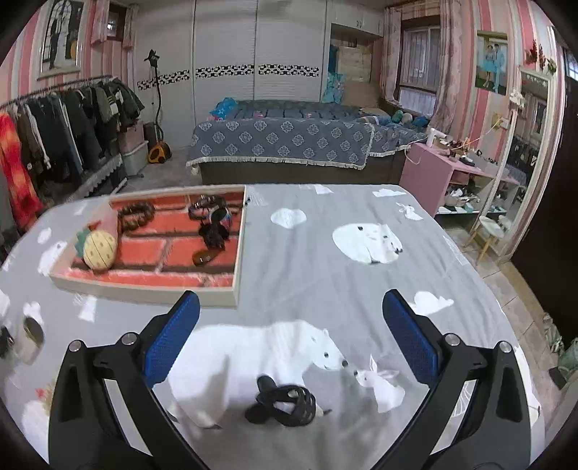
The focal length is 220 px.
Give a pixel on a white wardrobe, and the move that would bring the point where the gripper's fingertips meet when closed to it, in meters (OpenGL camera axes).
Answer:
(252,50), offset (-0.519, 2.628, -2.295)

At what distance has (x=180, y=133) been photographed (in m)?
3.001

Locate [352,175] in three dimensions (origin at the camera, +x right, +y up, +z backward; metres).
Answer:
(0.501, 0.430, -1.680)

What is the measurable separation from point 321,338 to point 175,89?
3678 millimetres

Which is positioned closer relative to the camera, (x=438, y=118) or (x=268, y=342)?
(x=268, y=342)

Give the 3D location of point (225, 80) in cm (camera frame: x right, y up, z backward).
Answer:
(-92.2, 219.7, -266.5)

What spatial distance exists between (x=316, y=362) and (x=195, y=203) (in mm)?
332

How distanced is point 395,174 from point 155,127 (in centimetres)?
307.9

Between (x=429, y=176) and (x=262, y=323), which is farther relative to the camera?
(x=429, y=176)

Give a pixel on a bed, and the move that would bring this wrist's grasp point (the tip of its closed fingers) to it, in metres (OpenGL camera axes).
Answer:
[282,144], offset (-0.044, 0.621, -1.322)

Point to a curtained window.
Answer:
(419, 75)

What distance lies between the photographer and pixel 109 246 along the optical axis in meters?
0.254

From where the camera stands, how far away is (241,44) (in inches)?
92.04

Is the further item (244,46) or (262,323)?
(244,46)

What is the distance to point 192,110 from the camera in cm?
283.9

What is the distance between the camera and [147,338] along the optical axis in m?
0.064

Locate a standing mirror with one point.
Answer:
[523,155]

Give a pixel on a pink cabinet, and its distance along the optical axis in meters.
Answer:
[429, 173], 1.397 meters

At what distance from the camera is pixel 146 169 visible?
249.7 cm

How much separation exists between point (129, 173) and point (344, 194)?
291.0cm

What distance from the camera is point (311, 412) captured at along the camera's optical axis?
5.13 inches

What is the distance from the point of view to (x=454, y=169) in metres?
1.283
